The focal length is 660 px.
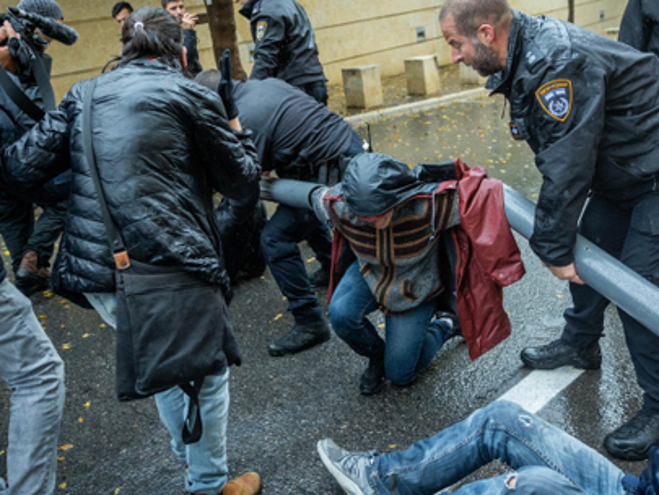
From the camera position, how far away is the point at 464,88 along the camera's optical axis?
41.1ft

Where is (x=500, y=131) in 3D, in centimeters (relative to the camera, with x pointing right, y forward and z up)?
(234, 882, 159)

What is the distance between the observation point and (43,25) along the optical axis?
306 cm

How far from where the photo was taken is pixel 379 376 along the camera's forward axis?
340 centimetres

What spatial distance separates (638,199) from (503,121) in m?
6.80

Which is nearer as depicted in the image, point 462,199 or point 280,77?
point 462,199

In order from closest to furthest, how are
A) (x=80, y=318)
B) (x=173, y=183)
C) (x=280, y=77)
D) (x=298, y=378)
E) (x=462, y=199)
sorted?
1. (x=173, y=183)
2. (x=462, y=199)
3. (x=298, y=378)
4. (x=80, y=318)
5. (x=280, y=77)

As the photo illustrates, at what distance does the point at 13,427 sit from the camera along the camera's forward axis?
8.14ft

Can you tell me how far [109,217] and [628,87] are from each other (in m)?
1.95

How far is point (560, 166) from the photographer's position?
2.37 meters

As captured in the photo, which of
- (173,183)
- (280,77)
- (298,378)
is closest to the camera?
(173,183)

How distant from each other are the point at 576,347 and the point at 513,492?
1.59m

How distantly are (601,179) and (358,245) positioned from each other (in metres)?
1.10

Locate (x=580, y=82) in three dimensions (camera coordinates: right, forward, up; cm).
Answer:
(92, 233, 61)

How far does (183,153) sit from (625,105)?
167 cm

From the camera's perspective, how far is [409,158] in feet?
26.0

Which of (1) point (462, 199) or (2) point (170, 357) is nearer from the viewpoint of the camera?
(2) point (170, 357)

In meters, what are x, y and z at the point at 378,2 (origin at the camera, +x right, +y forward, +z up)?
(1.15, 15.24, 5.76)

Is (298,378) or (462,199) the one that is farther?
(298,378)

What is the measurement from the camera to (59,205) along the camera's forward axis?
4.90 meters

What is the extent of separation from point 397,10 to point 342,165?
13.0m

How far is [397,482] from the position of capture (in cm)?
236

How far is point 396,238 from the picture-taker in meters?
2.93
